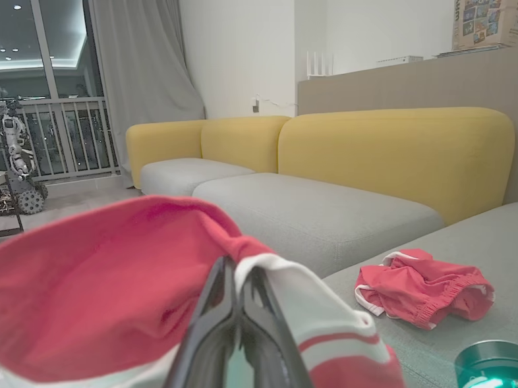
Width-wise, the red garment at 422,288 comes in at 11 cm.
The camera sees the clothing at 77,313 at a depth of 12 cm.
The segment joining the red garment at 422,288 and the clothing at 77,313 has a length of 52 cm.
